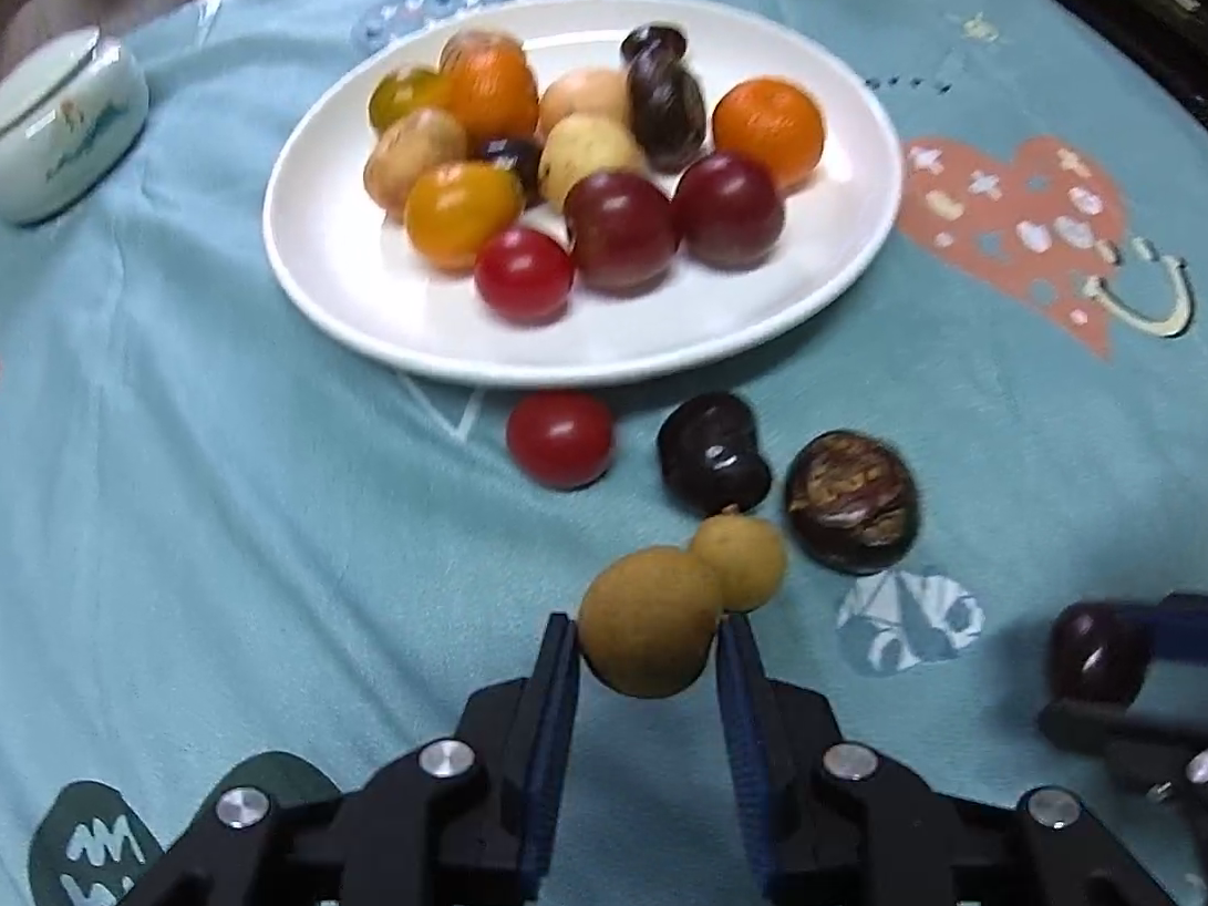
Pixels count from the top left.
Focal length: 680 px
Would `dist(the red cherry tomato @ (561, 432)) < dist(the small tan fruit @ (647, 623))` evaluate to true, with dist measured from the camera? no
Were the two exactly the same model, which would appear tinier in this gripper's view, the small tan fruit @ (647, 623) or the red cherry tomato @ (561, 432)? the red cherry tomato
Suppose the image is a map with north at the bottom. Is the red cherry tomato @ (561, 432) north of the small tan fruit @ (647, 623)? no
